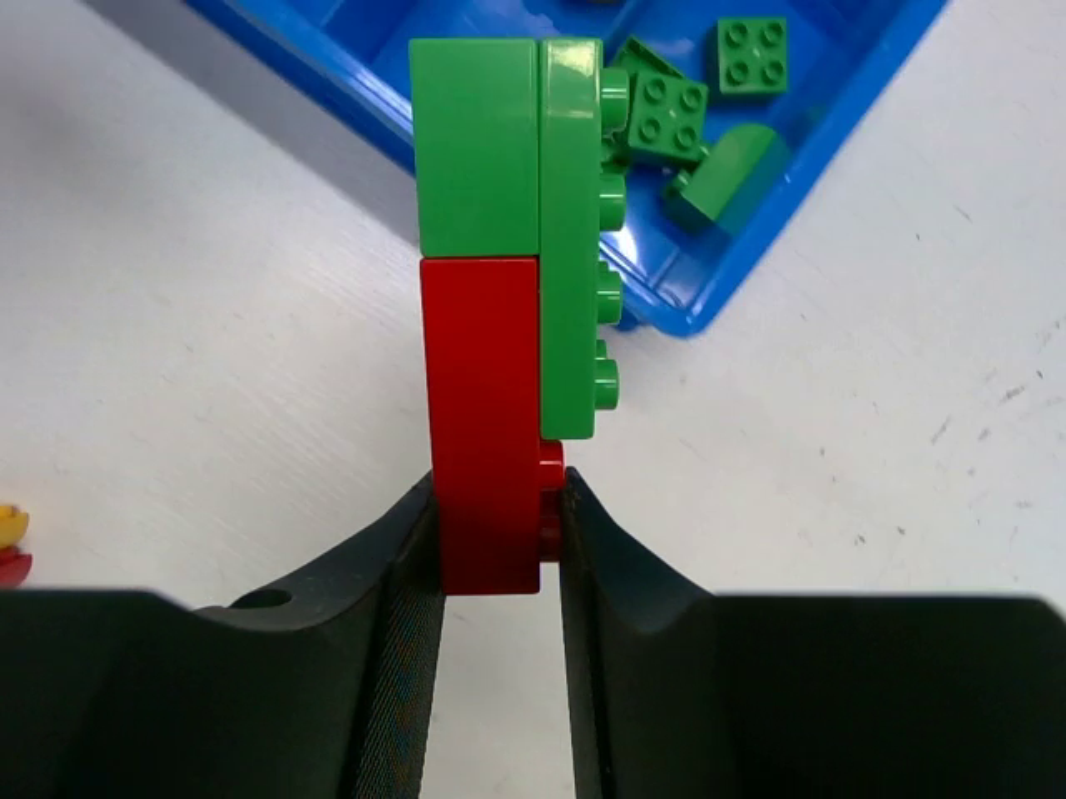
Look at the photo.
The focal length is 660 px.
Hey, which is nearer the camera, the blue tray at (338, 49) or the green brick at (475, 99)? green brick
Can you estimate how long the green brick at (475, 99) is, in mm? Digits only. 31
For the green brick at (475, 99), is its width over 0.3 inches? yes
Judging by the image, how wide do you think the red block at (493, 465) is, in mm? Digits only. 19
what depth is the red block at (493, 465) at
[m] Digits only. 0.114
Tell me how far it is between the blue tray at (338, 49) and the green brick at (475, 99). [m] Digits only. 0.145
